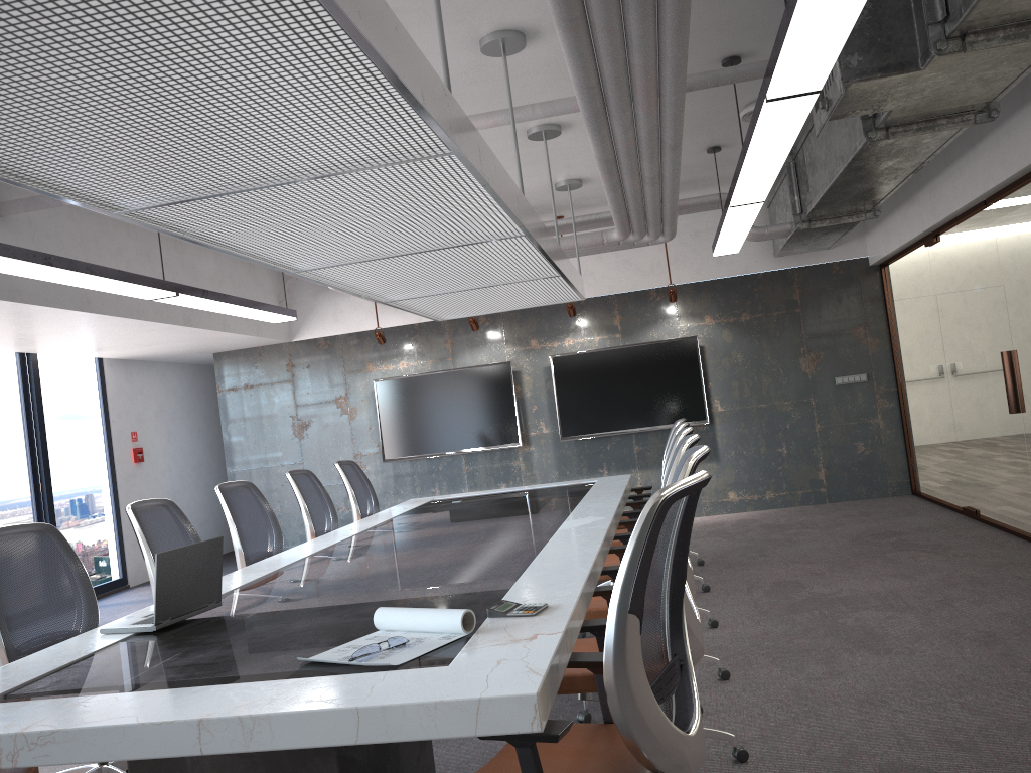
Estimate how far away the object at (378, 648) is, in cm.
246.3
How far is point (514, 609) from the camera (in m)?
2.76
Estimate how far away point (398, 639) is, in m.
2.52
